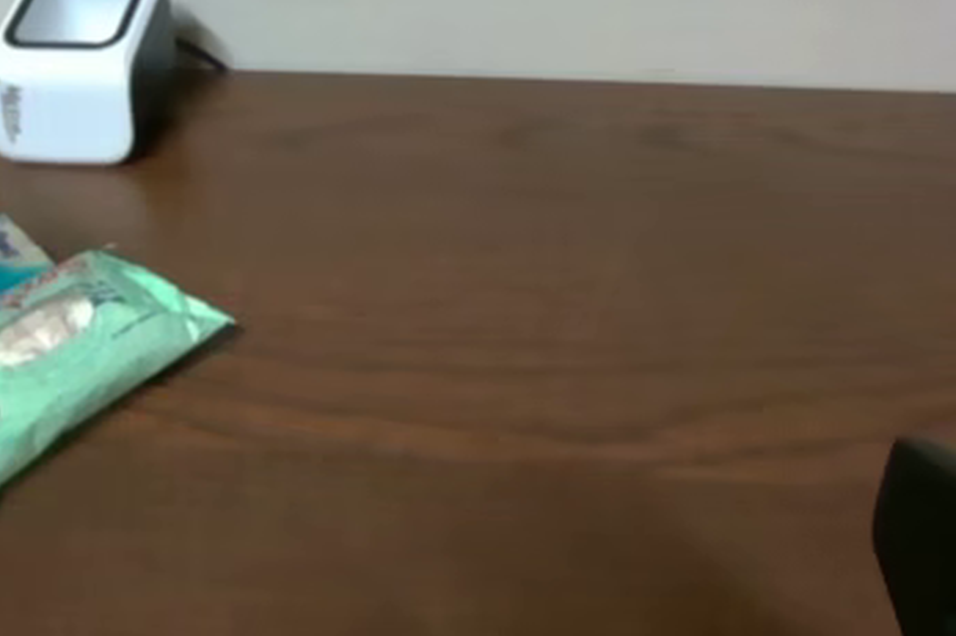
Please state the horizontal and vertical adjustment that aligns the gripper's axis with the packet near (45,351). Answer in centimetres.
13.2 centimetres left, 11.2 centimetres down
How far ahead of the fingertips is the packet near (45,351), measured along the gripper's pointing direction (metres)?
0.203 metres
